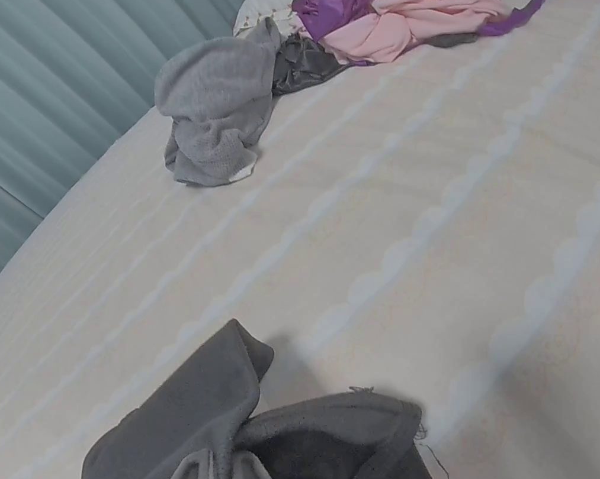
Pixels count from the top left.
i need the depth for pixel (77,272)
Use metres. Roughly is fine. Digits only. 0.40
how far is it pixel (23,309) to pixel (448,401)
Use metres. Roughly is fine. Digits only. 0.71
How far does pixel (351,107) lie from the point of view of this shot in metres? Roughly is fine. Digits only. 0.32
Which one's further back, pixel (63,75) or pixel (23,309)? pixel (63,75)
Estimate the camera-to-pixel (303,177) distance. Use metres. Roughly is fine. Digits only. 0.28
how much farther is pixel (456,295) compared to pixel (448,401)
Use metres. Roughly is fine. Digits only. 0.03
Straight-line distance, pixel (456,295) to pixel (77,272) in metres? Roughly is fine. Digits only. 0.50
